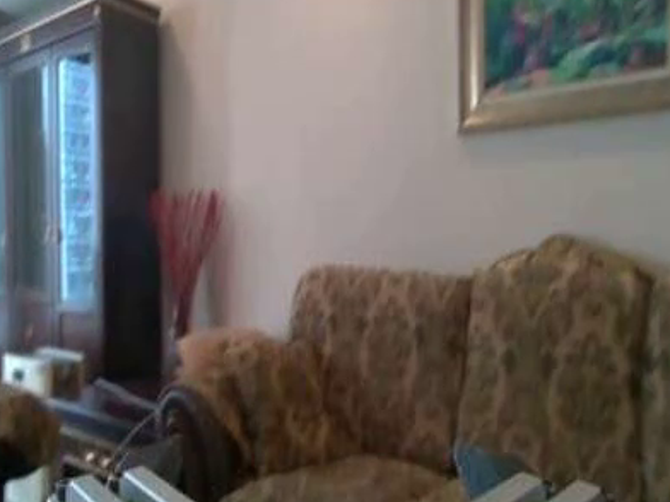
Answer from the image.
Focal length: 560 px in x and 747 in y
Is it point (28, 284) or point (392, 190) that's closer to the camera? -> Point (392, 190)
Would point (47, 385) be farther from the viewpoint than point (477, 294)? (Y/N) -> Y
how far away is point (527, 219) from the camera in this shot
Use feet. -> ~7.0 ft
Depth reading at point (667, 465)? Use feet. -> ~5.2 ft
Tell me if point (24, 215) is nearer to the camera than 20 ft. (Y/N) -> Y
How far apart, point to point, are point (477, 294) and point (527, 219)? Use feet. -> ~1.1 ft
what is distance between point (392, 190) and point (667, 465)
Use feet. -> ~4.1 ft
